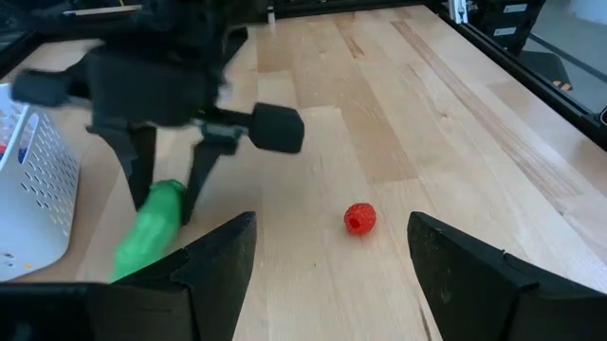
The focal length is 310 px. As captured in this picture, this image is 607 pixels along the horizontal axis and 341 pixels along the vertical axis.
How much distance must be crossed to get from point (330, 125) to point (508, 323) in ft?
0.945

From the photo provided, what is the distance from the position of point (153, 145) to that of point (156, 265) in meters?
0.197

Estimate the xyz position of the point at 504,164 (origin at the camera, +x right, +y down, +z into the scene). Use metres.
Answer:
(0.184, -0.009, 0.283)

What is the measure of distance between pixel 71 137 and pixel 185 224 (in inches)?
8.21

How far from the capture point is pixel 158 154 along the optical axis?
317 mm

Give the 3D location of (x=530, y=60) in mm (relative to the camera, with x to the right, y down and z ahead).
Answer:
(1575, -798, 2134)

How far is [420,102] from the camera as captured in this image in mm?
360

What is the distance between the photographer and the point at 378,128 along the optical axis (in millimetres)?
330

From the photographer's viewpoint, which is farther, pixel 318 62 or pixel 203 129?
pixel 318 62

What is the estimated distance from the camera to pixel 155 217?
22.5 centimetres

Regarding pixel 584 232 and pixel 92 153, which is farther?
pixel 92 153

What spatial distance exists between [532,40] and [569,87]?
0.713m

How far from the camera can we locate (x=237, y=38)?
49.5 centimetres

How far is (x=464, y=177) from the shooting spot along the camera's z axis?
27.4 centimetres

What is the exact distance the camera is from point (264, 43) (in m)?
0.498

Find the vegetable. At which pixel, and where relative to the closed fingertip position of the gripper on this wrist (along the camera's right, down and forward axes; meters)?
(152,232), offset (-0.120, 0.023, 0.108)

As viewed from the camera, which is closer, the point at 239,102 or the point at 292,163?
the point at 292,163

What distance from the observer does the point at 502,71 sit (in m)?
0.402
